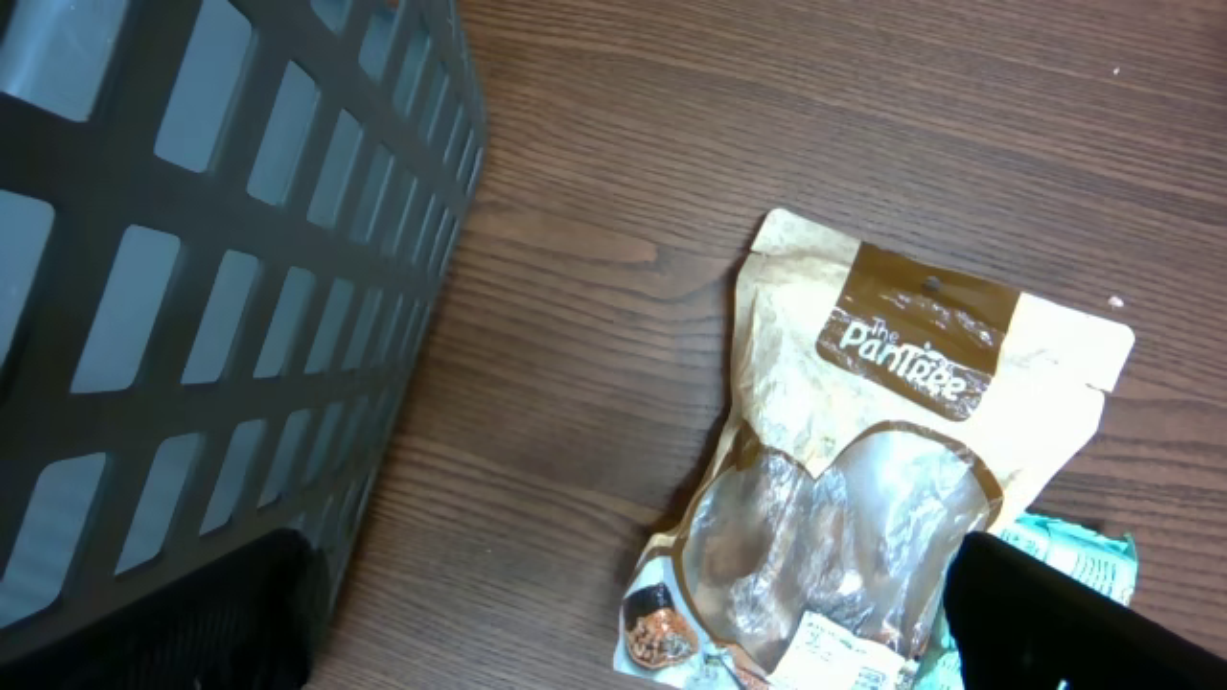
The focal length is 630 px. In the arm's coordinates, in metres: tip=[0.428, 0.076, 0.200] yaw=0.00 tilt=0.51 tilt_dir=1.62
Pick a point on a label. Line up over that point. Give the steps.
Label: pixel (917, 324)
Where the gripper would land: (626, 438)
Gap right in the picture ≈ 0.123 m
Gap up in the picture ≈ 0.052 m
Picture right, in the arm's axes = (cos(yaw), sin(yaw)) = (cos(0.00), sin(0.00)) = (1.000, 0.000)
Picture up, in the arm's axes = (-sin(yaw), cos(yaw)) = (0.000, 1.000)
Move = gap right · picture right + gap up · picture up = 0.123 · (1.000, 0.000) + 0.052 · (0.000, 1.000) = (0.123, 0.052) m
Goal = tip + move = (0.428, 0.076) + (0.123, 0.052) = (0.551, 0.128) m
Distance to move = √(0.123² + 0.052²) = 0.134 m
Lined up before the move (within 0.02 m)? 0.134 ≥ 0.02, so no
